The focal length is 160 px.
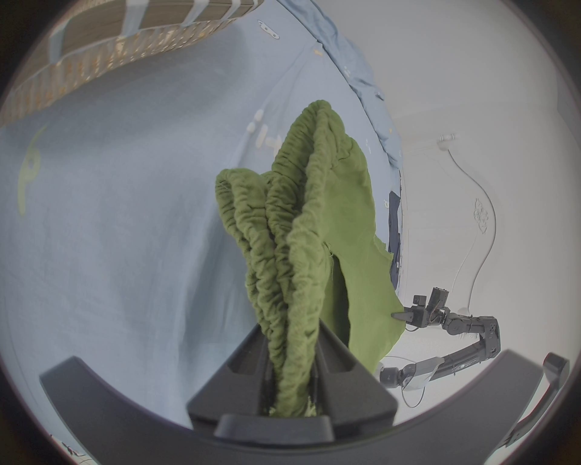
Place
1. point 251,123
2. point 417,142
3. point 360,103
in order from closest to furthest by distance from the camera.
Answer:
point 251,123 → point 360,103 → point 417,142

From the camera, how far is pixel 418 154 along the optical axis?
0.960 meters

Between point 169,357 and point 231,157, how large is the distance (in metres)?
0.150

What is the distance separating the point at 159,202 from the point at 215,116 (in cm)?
8.0

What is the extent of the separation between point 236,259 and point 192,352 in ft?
0.250

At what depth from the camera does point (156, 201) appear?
7.5 cm

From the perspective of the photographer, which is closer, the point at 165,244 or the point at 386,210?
the point at 165,244

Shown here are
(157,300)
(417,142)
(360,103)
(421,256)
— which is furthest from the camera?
(417,142)

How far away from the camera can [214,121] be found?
0.100 metres

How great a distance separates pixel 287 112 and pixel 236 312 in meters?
0.216

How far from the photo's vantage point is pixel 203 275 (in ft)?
0.310

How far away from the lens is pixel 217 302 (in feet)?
0.330

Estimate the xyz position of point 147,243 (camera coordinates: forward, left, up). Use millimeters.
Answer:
(71, 83, -6)

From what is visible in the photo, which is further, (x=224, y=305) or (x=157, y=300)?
(x=224, y=305)

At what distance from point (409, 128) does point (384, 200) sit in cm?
126.2

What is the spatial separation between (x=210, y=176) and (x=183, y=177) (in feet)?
0.062

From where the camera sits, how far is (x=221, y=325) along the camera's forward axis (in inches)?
3.97

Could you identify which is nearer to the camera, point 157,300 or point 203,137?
point 157,300

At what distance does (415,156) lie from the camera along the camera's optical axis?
975 mm

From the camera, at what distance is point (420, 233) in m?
0.843

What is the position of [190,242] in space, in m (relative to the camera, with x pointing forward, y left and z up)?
(0.089, 0.063, -0.006)

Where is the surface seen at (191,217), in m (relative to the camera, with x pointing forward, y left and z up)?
(0.090, 0.063, 0.010)

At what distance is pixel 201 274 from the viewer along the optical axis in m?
0.093
